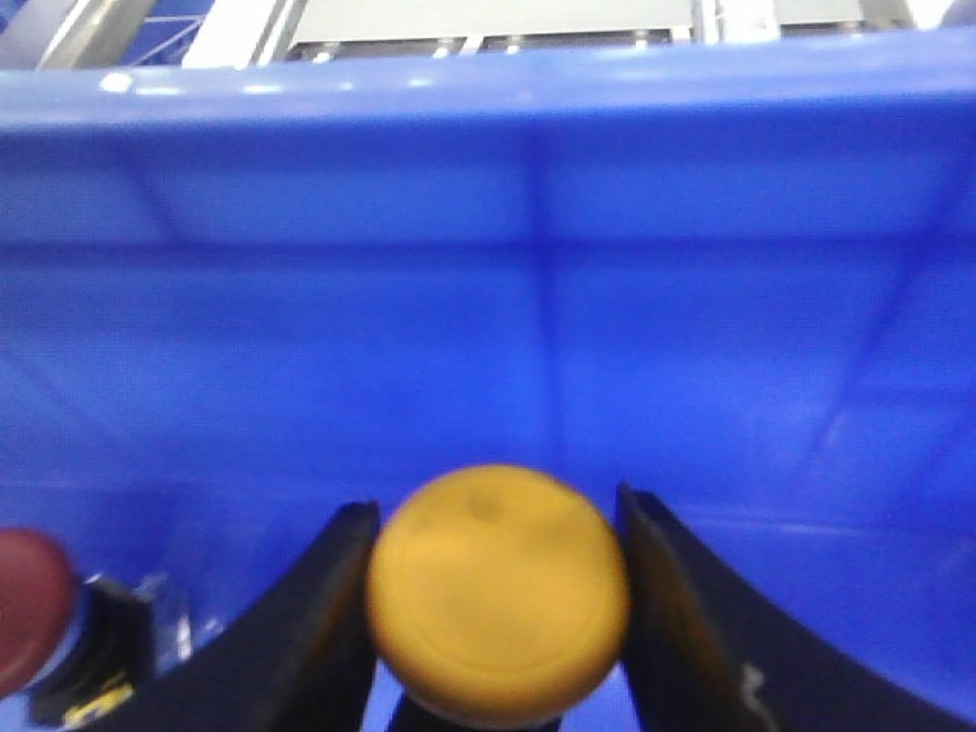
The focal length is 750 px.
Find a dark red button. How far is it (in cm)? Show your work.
Position in the image: (38, 583)
Edges: (39, 532), (39, 670)
Size in the image = 670 - 532 = 138 px
Real size ≈ 3.0 cm
Depth = focal length × real size / size in the image = 750 × 3.0 / 138 = 16.3 cm
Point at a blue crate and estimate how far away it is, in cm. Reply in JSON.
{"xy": [299, 288], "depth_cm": 15.7}
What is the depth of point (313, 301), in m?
0.160
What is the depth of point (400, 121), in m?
0.122
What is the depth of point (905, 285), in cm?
14.0
